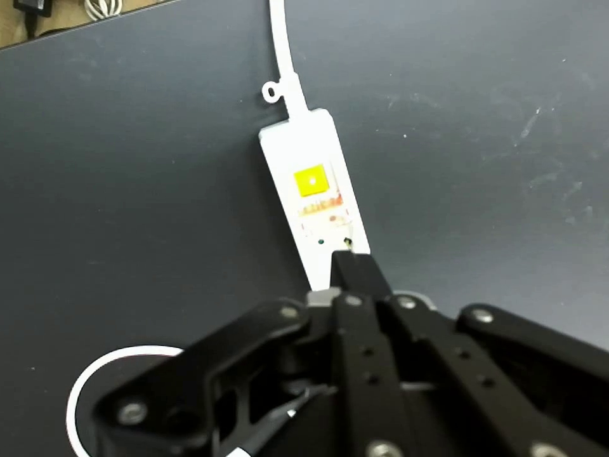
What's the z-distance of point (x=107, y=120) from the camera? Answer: Point (x=107, y=120) sits about 324 mm away.
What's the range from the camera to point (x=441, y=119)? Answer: I'd say 351 mm.
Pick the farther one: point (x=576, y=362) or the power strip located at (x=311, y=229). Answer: It would be the power strip located at (x=311, y=229).
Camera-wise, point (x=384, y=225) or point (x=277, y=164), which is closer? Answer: It's point (x=277, y=164).
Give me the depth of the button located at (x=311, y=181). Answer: I'd say 318 mm.
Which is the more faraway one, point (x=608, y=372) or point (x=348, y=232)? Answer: Point (x=348, y=232), I'd say.
